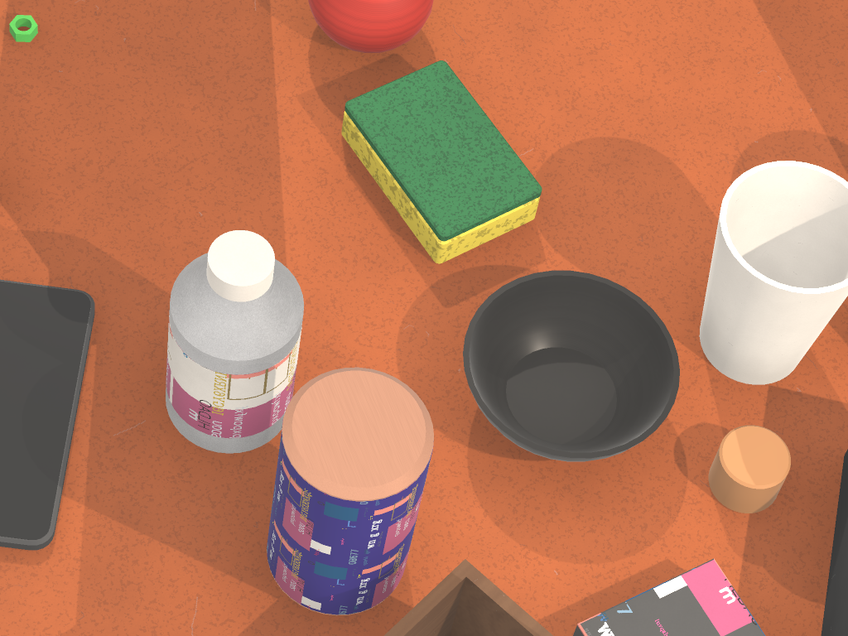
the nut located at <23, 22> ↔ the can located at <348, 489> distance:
0.4 m.
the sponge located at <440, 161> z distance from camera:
1.3 m.
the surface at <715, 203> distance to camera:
1.3 m.
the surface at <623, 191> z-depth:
1.3 m.
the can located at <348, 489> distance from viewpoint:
1.1 m.
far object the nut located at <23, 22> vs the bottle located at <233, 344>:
The nut.
